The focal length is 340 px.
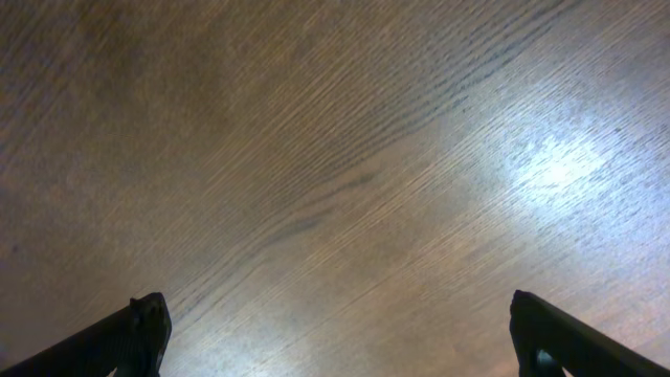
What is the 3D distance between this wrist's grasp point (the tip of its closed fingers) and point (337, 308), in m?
0.193

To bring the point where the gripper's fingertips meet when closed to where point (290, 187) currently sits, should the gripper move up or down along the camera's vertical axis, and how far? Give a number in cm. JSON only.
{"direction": "up", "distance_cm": 3.4}

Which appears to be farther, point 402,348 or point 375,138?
point 402,348

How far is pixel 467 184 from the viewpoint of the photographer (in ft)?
0.766

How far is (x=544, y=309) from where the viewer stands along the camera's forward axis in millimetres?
79

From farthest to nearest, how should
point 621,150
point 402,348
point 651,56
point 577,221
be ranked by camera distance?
point 402,348
point 577,221
point 621,150
point 651,56

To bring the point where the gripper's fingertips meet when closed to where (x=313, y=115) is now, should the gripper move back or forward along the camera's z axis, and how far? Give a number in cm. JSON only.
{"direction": "forward", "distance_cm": 11.9}

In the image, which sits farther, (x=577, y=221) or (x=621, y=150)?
(x=577, y=221)

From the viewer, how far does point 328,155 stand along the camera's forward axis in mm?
224

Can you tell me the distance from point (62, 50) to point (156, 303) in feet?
0.619

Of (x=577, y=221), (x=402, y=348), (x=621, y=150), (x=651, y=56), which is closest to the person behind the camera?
(x=651, y=56)

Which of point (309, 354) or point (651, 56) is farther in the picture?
point (309, 354)

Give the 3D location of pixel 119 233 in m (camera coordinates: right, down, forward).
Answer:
(-0.156, 0.034, 0.247)

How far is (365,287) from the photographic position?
0.268m

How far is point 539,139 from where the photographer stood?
0.221 m

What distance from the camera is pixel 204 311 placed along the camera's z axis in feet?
0.910

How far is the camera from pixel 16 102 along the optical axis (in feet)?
0.685

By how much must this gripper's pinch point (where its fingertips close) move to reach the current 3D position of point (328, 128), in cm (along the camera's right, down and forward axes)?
(-0.2, -7.2, 12.2)

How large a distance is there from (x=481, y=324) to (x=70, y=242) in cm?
33.1

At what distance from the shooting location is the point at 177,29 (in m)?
0.193

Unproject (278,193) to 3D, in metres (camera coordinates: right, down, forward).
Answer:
(-0.037, 0.004, 0.235)

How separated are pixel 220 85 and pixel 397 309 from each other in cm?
21.5

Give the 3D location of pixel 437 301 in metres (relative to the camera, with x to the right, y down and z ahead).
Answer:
(0.085, 0.092, 0.275)

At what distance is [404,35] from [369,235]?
0.135m

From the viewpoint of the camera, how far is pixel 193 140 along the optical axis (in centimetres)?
22.0

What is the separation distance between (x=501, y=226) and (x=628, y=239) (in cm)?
9.9

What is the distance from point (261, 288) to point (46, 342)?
200 mm
